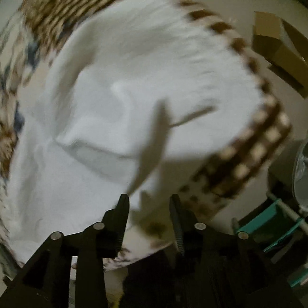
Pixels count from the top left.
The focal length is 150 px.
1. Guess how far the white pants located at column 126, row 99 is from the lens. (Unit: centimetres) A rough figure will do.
16 cm
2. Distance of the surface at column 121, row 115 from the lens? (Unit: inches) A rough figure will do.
6 in
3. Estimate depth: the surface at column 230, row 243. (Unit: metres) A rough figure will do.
0.06 m
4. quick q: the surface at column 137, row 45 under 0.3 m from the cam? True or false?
true
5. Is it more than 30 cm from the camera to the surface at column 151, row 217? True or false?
false
